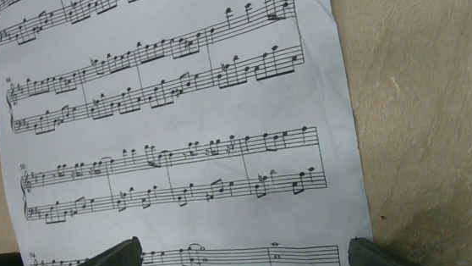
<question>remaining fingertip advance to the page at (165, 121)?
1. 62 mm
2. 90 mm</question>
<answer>1.</answer>
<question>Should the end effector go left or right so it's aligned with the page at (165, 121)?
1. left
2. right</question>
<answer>1.</answer>
